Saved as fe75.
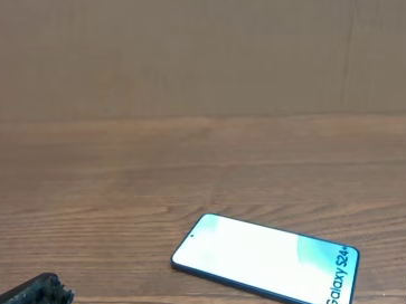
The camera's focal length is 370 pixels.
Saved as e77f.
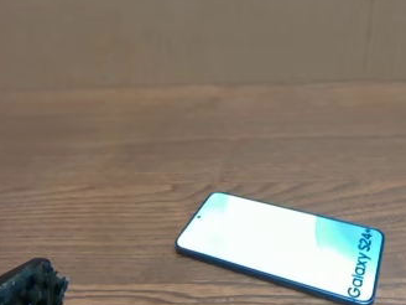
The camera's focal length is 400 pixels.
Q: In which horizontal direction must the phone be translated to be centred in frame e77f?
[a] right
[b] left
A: [b] left
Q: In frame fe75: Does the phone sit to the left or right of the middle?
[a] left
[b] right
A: [b] right
